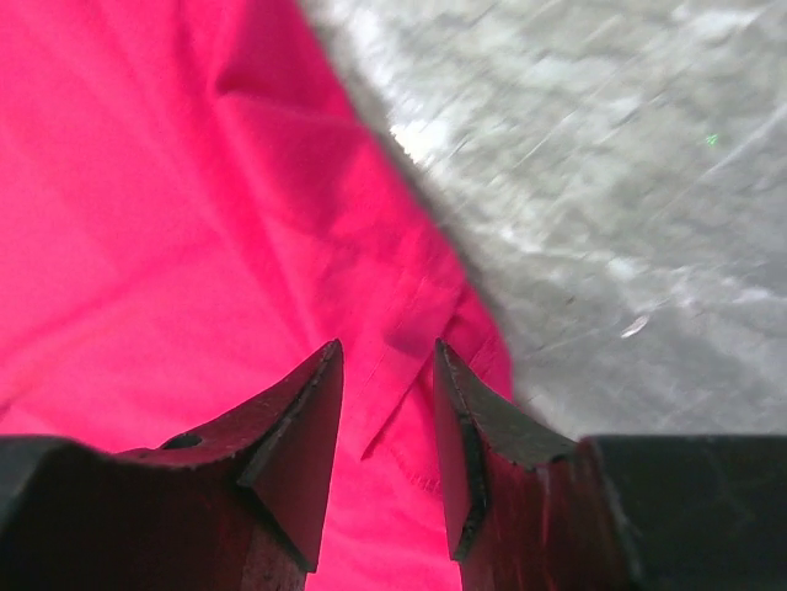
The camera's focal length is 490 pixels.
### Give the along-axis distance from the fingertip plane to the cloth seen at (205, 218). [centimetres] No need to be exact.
6cm

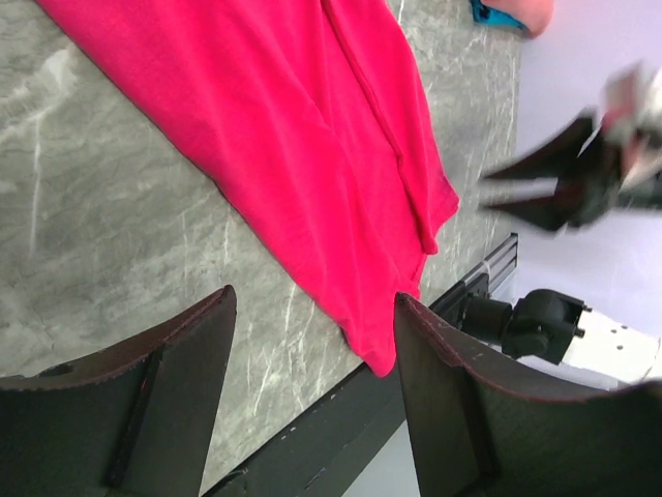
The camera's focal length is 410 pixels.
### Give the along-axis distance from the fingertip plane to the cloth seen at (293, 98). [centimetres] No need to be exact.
16cm

